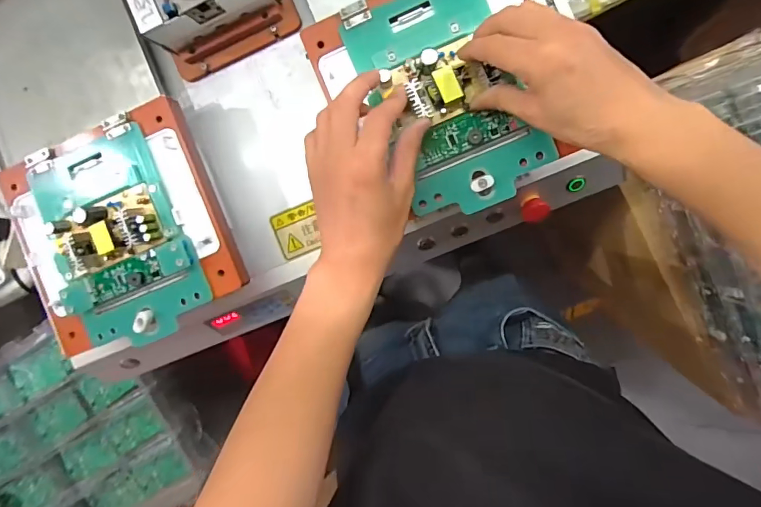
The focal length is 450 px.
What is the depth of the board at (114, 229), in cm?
41.5
